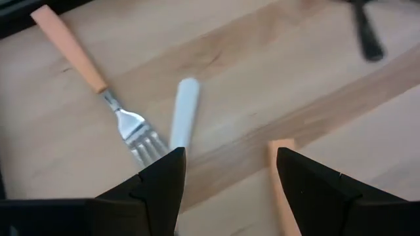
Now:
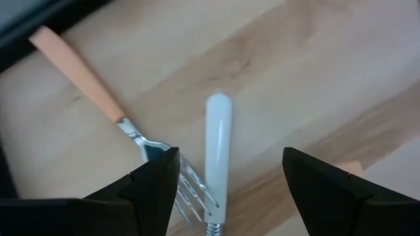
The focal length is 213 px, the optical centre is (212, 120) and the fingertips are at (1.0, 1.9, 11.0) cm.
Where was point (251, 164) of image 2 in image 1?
[210, 138]
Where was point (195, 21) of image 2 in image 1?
[179, 19]
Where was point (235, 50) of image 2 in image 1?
[208, 46]
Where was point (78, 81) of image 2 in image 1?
[70, 55]
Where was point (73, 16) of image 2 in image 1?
[73, 1]
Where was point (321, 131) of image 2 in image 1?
[270, 116]
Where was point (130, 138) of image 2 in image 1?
[110, 107]
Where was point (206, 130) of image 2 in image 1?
[175, 106]
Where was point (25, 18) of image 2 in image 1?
out of view
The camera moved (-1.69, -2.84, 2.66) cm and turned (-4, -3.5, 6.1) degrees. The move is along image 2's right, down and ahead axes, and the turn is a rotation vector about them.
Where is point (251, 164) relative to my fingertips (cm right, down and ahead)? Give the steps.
Same point in image 1: (210, 138)
Lens distortion: small
With the camera's turn undone = (210, 138) rotated by (4, 3.5, -6.1) degrees = (224, 123)
Disparity in y = 123 - 164 = -41 px
Pixels from centre = 123 - 120 = 3 px
Depth = (focal length * move down - pixels from centre * move ahead) / disparity = (213 * (-2.84) - 3 * 2.66) / (-41) = (-604.92 - 7.98) / (-41) = -612.9 / (-41) = 14.9 cm
Right of the camera = (x - centre x) * depth / focal length = (251 - 212) * 14.9 / 213 = 2.7 cm
Down from the camera = (y - centre y) * depth / focal length = (164 - 120) * 14.9 / 213 = 3.1 cm
From the fingertips = (right, down, depth) - fingertips = (2.7, 3.1, 14.9) - (1.0, 1.9, 11.0) = (1.7, 1.2, 3.9) cm
Would closing now pinch that exact spot? no
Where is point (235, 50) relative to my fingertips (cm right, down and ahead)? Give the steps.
Same point in image 1: (208, 46)
Lens distortion: small
With the camera's turn undone = (208, 46) rotated by (4, 3.5, -6.1) degrees = (212, 29)
Disparity in x = 212 - 235 = -23 px
Pixels from centre = 212 - 212 = 0 px
Depth = (focal length * move right - pixels from centre * move ahead) / disparity = (213 * (-1.69) - 0 * 2.66) / (-23) = (-359.97 - 0) / (-23) = -359.97 / (-23) = 15.7 cm
Right of the camera = (x - centre x) * depth / focal length = (235 - 212) * 15.7 / 213 = 1.7 cm
Down from the camera = (y - centre y) * depth / focal length = (50 - 120) * 15.7 / 213 = -5.2 cm
From the fingertips = (right, down, depth) - fingertips = (1.7, -5.2, 15.7) - (1.0, 1.9, 11.0) = (0.7, -7.1, 4.7) cm
Would closing now pinch that exact spot? no
